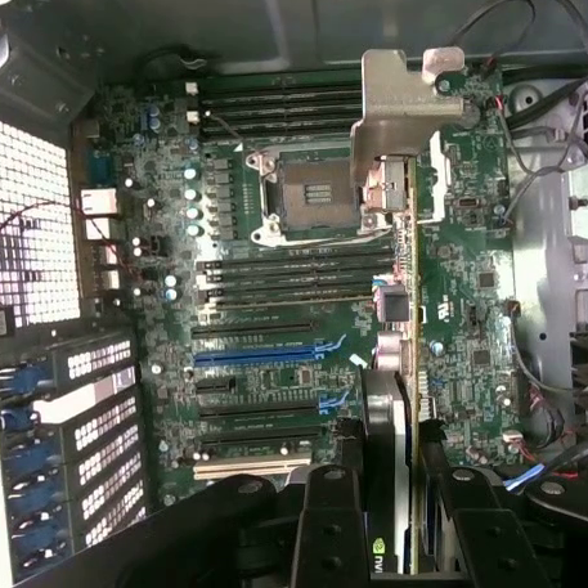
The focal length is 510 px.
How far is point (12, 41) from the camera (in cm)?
24.0
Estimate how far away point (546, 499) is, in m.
0.097
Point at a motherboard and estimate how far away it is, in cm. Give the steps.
Pixel: (256, 277)
Edge pixels: (109, 298), (511, 259)
Size in the image = sqrt((511 - 109)^2 + (298 - 259)^2) = 404 px
True size: about 29.8 cm
Depth = focal length * true size / size in the image = 510 * 29.8 / 404 = 37.6 cm
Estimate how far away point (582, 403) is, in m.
0.332
